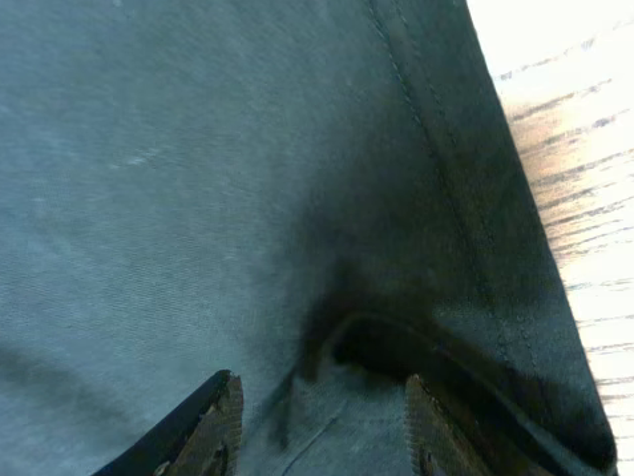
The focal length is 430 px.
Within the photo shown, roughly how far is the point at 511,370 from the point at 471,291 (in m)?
0.024

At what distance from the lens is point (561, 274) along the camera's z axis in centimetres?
11.0

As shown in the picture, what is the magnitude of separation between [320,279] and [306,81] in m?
0.053

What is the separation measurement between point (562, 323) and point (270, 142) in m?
0.090

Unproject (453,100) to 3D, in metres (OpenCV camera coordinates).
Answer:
(0.033, -0.033, 0.103)

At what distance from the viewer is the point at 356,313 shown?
120 mm

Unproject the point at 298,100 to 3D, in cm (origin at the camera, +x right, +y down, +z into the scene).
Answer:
(-0.5, -3.6, 11.1)

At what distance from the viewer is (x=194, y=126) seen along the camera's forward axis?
12.0 centimetres

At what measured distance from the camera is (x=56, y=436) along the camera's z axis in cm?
15.5

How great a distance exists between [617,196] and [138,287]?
13.6 centimetres

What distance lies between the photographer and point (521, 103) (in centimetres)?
10.3

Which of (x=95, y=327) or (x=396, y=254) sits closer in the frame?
(x=396, y=254)

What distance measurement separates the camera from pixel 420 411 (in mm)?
84

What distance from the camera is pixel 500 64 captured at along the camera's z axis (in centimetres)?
10.2

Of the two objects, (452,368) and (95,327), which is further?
(95,327)

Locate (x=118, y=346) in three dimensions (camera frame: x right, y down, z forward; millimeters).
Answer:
(-66, 36, 143)

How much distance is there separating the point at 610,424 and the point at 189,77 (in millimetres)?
149

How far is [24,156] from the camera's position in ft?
0.438

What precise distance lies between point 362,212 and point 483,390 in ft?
0.191

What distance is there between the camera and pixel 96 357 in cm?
14.6
